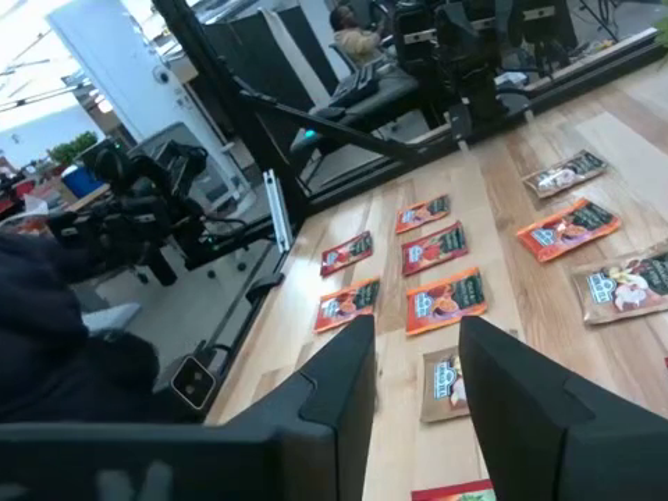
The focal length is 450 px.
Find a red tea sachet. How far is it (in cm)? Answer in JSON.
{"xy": [430, 251], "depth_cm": 50.7}
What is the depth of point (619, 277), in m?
0.330
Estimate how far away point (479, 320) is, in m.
0.103
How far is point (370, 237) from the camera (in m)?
0.614
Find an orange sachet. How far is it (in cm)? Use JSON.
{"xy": [582, 223], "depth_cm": 40.6}
